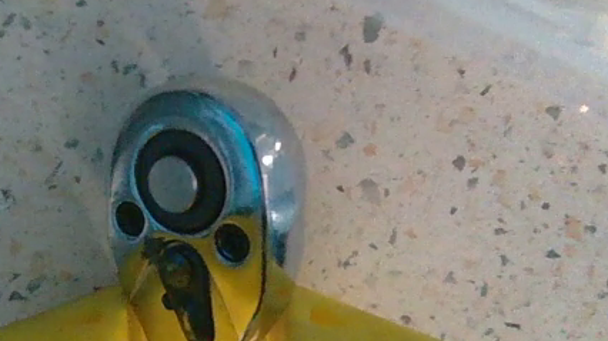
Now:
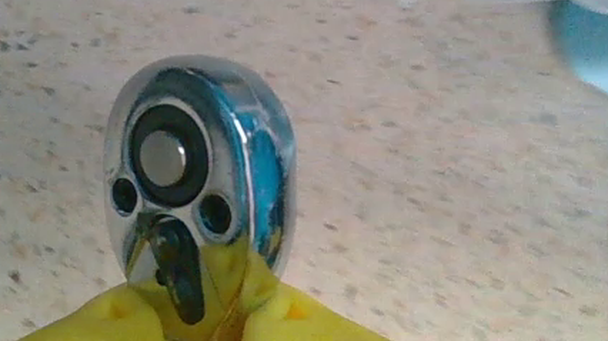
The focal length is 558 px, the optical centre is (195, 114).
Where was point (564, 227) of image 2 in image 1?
out of view
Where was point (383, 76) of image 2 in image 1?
[598, 311]
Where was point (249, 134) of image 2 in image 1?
moved
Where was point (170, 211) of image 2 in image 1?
moved
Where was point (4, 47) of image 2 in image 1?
out of view
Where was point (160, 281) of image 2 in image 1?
on the gripper
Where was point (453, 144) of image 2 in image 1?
out of view
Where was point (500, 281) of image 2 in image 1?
out of view
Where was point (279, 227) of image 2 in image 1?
on the gripper
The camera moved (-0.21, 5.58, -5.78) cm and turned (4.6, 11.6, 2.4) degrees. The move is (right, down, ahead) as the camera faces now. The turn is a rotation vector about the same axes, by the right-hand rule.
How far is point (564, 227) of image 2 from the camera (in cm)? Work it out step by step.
In image 1: out of view, so can't triangulate
Depth by eye ≈ 19.9 cm
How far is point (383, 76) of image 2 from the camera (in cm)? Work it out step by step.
In image 1: (598, 311)
Lens distortion: small
Corrected for the turn = (598, 311) rotated by (-4.6, -11.6, -2.4) degrees = (462, 323)
Disparity in y = 323 − 76 = 247 px
Pixels from centre = 323 − 114 = 209 px
Depth = (focal length × move down − pixels from centre × move ahead) / disparity = (558 × 5.58 − 209 × (-5.78)) / 247 = (3113.64 − (-1208.02)) / 247 = 4321.66 / 247 = 17.5 cm
